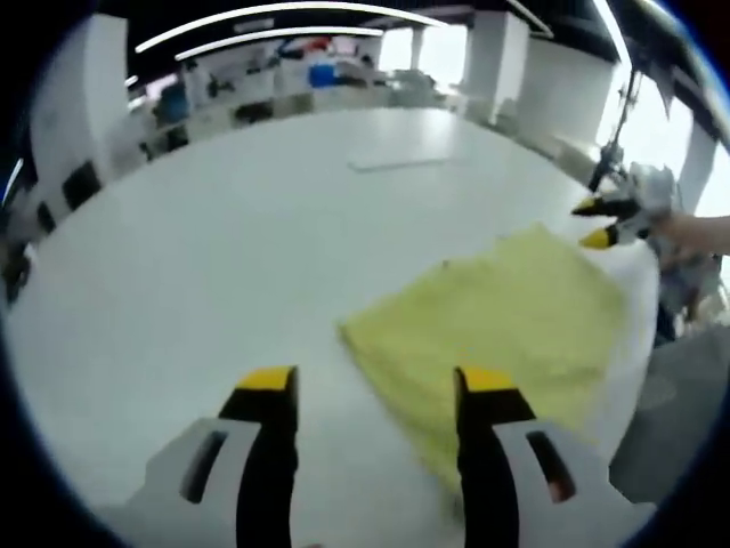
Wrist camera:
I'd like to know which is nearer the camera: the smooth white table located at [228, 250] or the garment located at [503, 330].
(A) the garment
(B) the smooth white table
(A) the garment
